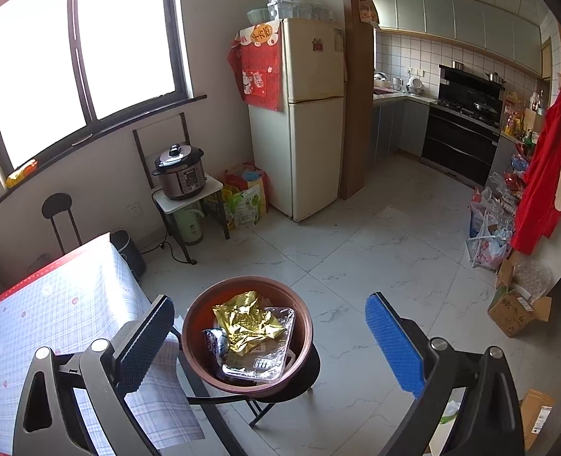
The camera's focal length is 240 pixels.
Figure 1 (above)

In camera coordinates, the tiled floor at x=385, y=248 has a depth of 1.51 meters.
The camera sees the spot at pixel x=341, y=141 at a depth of 1.62 meters.
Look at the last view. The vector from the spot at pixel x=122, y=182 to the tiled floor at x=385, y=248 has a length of 1.82 meters.
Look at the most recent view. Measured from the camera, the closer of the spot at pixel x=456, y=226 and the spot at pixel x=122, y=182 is the spot at pixel x=122, y=182.
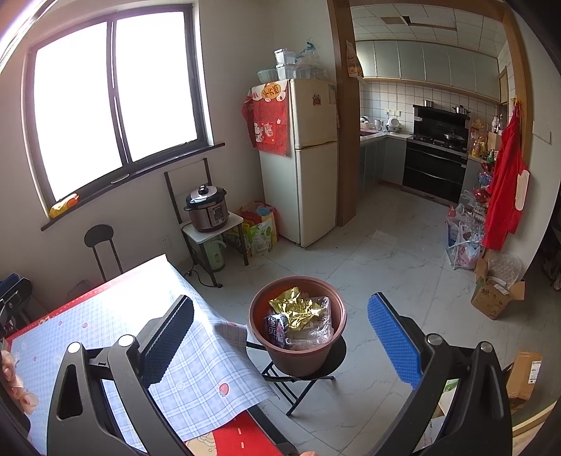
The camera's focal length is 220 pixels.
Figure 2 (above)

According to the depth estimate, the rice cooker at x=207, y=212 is 1.34 meters from the camera.
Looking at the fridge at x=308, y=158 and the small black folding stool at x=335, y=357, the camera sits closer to the small black folding stool.
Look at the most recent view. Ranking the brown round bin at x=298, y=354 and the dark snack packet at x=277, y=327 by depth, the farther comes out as the dark snack packet.
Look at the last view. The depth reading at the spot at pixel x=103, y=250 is 1.18 meters.
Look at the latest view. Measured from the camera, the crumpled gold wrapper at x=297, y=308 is 0.59 meters away.
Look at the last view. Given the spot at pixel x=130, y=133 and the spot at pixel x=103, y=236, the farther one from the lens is the spot at pixel x=130, y=133.
